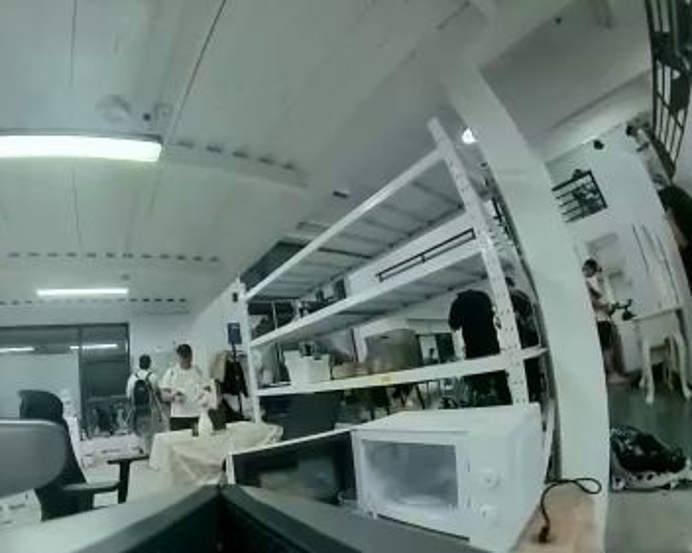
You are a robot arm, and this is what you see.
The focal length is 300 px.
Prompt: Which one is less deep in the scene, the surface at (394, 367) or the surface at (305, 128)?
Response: the surface at (394, 367)

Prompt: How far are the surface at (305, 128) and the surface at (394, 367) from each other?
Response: about 1.8 m

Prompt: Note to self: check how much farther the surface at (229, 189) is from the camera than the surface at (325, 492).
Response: about 2.0 m

